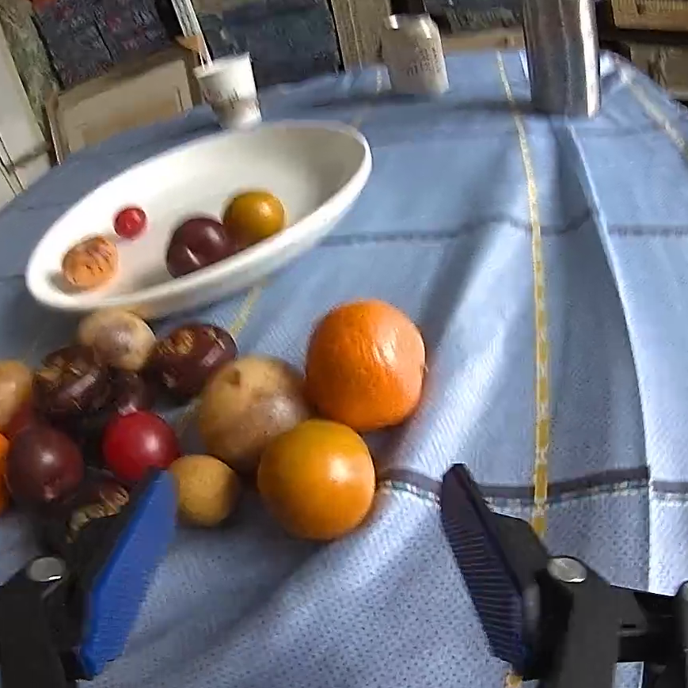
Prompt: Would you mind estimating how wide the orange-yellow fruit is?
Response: 36 millimetres

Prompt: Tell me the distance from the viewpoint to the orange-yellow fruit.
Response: 142 millimetres

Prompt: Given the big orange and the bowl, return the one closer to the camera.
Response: the big orange

